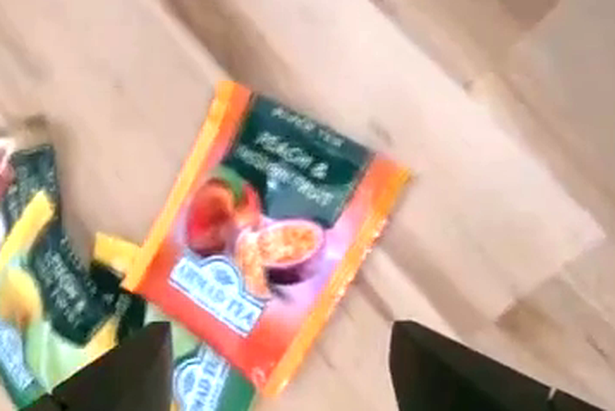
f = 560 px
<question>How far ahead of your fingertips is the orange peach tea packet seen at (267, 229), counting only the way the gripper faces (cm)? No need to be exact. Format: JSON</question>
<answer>{"estimate_cm": 6}</answer>
